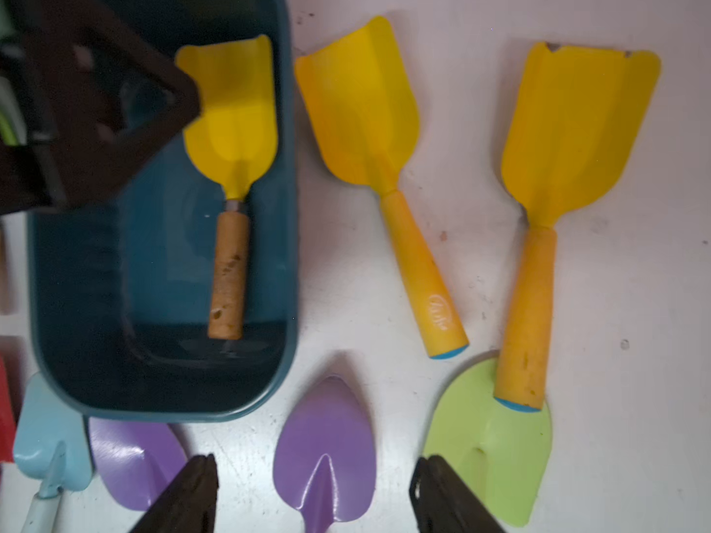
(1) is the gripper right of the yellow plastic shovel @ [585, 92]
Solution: No
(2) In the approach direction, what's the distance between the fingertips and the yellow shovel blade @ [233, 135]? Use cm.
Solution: 18.7cm
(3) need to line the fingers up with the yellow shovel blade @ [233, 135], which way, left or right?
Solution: Left
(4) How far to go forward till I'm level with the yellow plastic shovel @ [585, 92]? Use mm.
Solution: 163mm
